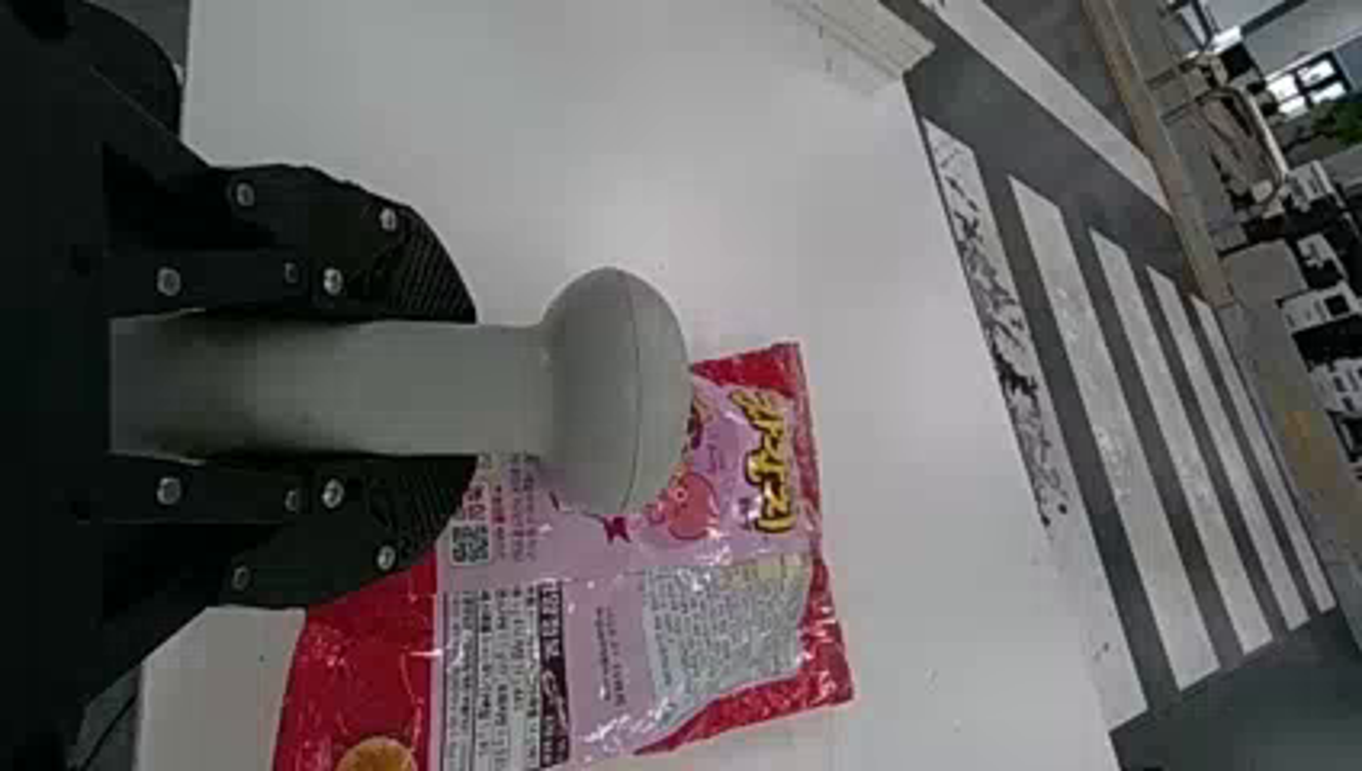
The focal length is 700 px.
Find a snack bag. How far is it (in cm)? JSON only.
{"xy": [592, 634], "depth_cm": 25.2}
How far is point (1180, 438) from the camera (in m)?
3.607
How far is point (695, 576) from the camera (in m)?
0.274
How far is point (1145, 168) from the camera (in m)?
5.511
